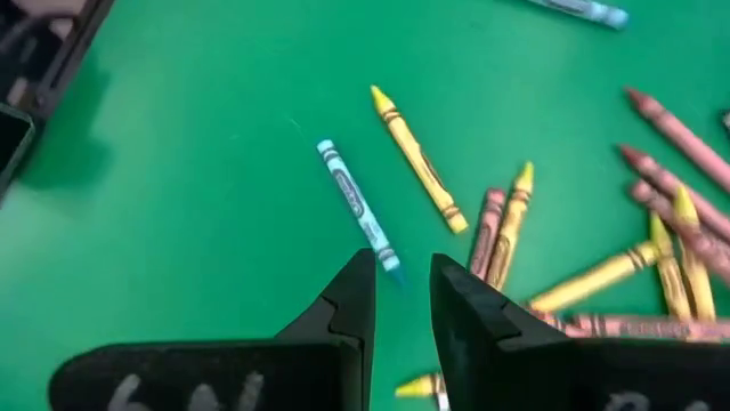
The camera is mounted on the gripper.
In tool terms, how much left/right and up/down until the tool tip points at the yellow crayon at column 416, row 160? (in cm)
=> right: 1.6, up: 0.8
Robot self-check: advance 20 centimetres in gripper direction; still short of the blue crayon at column 356, row 206?
=> Nope.
How much do the fingers need to go left or right to get in line with the blue crayon at column 356, row 206? (in cm)
=> left: 1.7
With 20 centimetres more along my pointing direction, would I still be short of the yellow crayon at column 416, row 160?
=> Nope.
